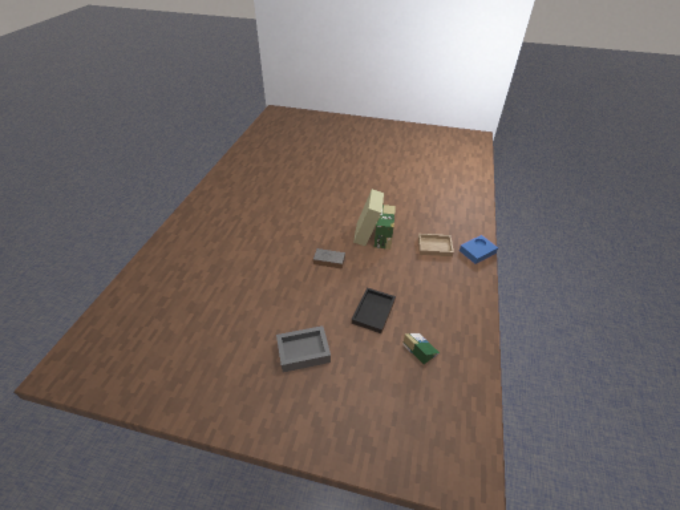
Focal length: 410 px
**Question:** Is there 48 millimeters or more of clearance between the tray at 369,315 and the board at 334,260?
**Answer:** yes

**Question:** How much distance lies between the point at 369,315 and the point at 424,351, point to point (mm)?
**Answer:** 142 millimeters

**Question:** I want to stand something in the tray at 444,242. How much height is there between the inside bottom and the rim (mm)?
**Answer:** 11 millimeters

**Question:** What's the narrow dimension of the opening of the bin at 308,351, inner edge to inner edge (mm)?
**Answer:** 51 millimeters

